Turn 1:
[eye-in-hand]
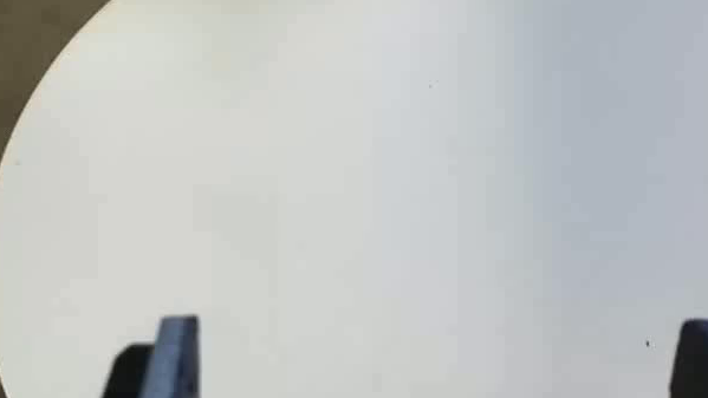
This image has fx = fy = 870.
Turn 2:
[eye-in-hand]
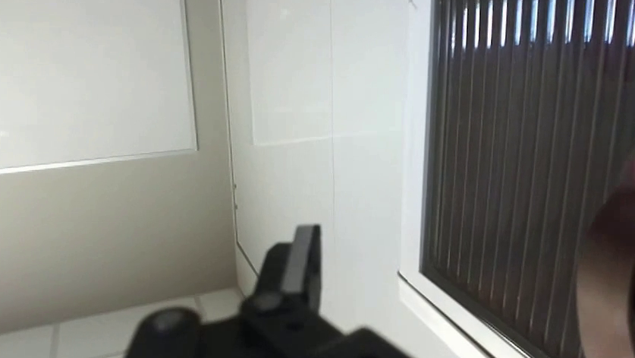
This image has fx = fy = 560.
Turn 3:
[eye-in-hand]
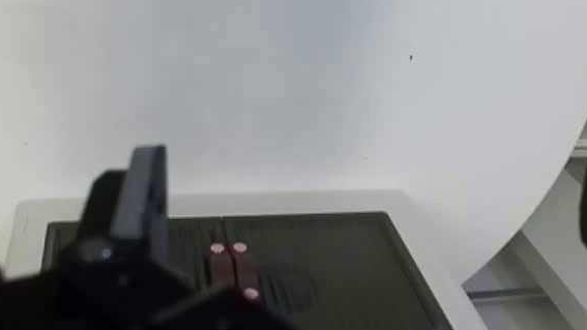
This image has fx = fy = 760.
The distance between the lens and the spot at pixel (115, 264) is 115 mm.
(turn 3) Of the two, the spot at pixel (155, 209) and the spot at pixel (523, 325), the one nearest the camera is the spot at pixel (155, 209).
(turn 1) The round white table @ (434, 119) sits 780 mm from the camera.
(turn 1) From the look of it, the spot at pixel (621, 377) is 861 mm from the camera.
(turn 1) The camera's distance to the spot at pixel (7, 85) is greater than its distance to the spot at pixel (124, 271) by 712 mm.
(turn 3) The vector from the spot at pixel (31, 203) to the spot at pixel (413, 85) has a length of 469 mm.
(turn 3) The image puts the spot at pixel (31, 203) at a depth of 875 mm.
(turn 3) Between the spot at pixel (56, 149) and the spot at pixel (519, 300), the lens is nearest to the spot at pixel (56, 149).
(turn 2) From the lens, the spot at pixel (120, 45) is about 2248 mm away.
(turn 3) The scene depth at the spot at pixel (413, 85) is 903 mm.
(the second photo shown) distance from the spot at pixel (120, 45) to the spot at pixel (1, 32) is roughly 401 mm
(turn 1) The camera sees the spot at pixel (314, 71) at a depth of 775 mm.
